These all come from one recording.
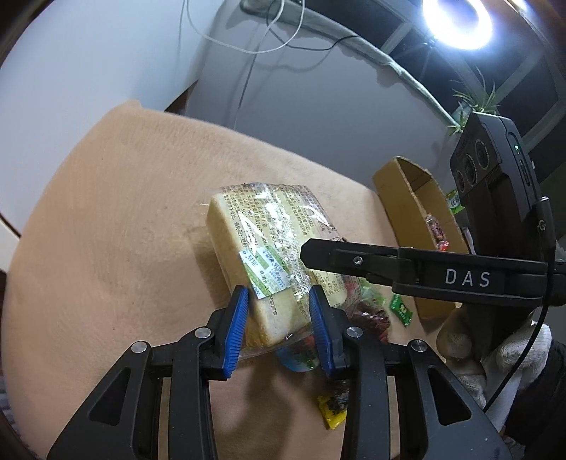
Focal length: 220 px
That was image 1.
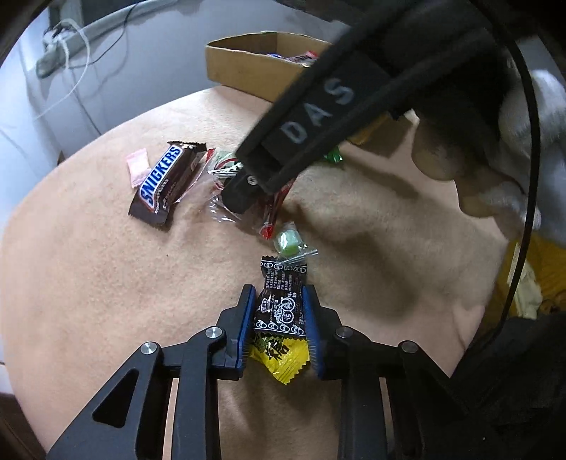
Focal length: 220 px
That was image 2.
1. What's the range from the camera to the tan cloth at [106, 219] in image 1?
The camera is 14.1 cm from the tan cloth at [106, 219] in image 1.
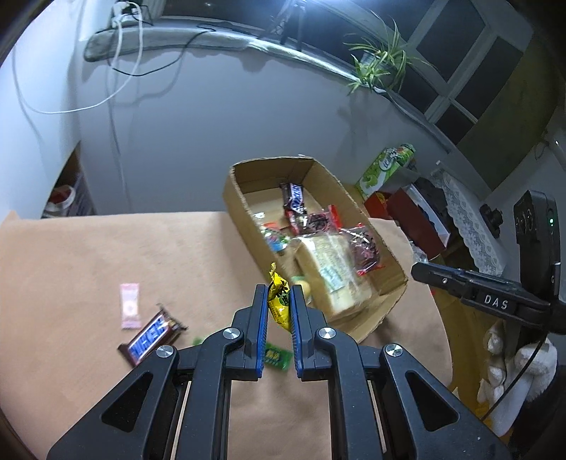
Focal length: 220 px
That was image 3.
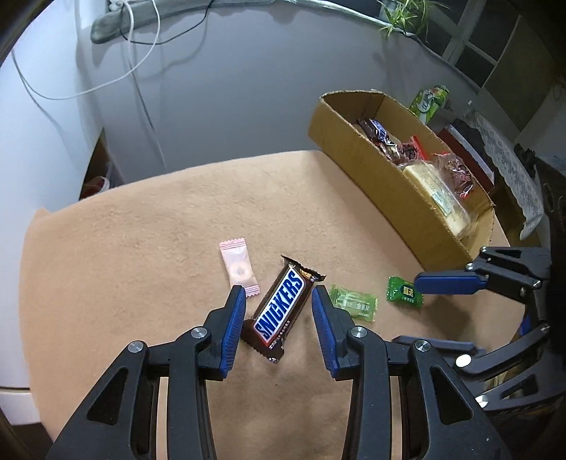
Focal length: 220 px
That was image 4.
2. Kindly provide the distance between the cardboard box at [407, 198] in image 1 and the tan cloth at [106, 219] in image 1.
Approximately 35.5 cm.
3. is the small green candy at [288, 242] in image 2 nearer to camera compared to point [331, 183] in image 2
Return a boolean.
True
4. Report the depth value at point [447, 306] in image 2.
About 13.1 cm.
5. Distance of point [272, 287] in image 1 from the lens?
I'd say 11.9 cm.
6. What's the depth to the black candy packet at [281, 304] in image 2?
I'd say 11.4 cm.
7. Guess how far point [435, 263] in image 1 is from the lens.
Maybe 6.1 cm.
